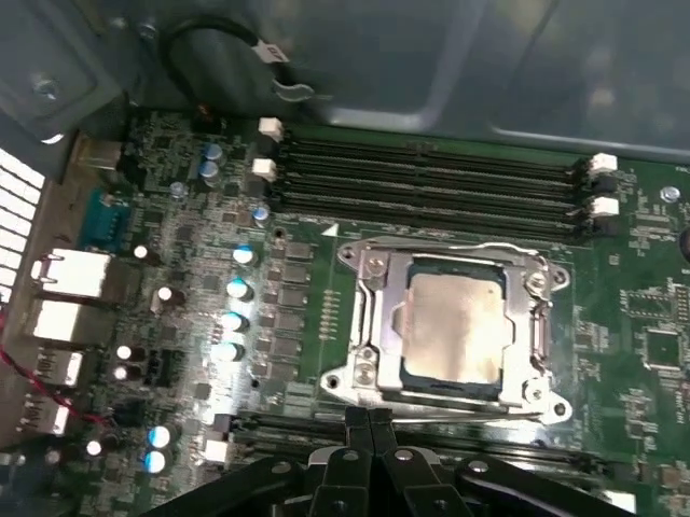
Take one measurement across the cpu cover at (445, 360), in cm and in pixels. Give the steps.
True size: about 7.4 cm
Endpoints: (445, 423), (446, 246)
Size in the image = sqrt((446 - 445)^2 + (423 - 246)^2) = 177 px
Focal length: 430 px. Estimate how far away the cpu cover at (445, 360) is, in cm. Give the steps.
Depth = focal length * true size / size in the image = 430 * 7.4 / 177 = 18.0 cm
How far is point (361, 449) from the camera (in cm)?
11.6
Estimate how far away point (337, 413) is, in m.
0.175
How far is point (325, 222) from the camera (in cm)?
19.5
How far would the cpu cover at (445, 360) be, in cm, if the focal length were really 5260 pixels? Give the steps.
Depth = focal length * true size / size in the image = 5260 * 7.4 / 177 = 219.9 cm
